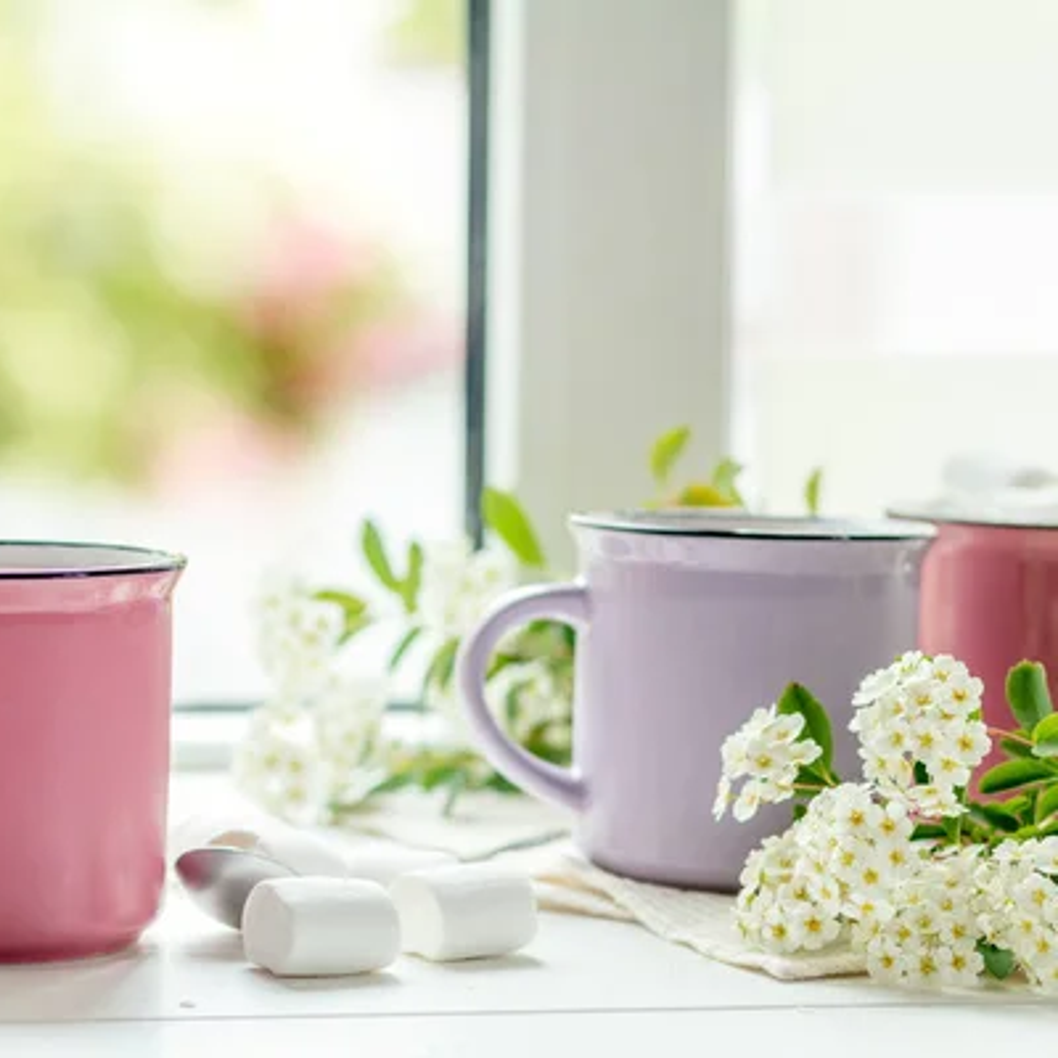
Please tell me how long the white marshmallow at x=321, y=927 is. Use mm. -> Approx. 34 mm.
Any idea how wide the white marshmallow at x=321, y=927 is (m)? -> Approx. 0.02 m.
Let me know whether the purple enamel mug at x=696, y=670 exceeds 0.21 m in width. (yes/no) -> No.
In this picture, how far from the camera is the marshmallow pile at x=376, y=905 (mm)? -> Approx. 671 mm.
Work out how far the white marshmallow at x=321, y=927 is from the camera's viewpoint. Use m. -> Approx. 0.66 m.
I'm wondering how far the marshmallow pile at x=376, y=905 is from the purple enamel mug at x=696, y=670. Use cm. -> Approx. 11 cm.
